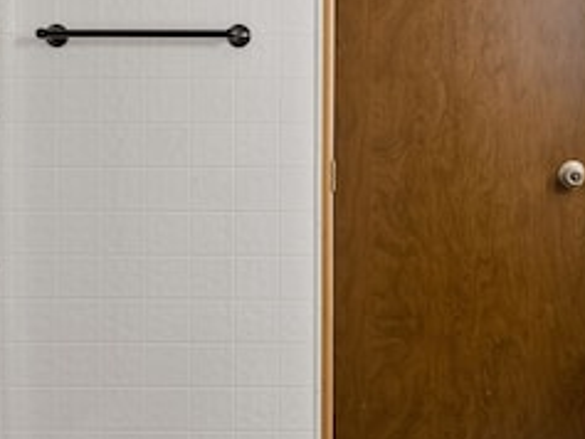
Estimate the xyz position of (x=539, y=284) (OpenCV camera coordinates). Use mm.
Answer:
(608, 165, 2230)

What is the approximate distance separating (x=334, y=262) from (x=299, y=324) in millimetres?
174

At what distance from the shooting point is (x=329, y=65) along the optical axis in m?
2.26

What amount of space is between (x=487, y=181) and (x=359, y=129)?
34 centimetres

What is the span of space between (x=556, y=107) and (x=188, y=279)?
1.01 metres

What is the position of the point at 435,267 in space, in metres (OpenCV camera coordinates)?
(0.35, 0.12, 2.27)

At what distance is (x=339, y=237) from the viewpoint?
231 centimetres

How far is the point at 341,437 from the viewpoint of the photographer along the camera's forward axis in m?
2.37

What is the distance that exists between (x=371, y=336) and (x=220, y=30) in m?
0.84

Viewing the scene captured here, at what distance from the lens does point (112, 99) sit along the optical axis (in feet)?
7.78

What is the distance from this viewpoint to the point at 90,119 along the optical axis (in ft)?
7.84

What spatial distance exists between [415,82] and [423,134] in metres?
0.13

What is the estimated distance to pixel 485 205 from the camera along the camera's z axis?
7.30ft

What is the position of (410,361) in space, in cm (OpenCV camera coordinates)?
(30, 35, 230)

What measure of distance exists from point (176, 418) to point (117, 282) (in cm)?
37

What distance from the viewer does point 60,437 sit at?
2497 mm

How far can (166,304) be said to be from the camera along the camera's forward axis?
2408 mm

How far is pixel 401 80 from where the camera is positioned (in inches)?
87.7
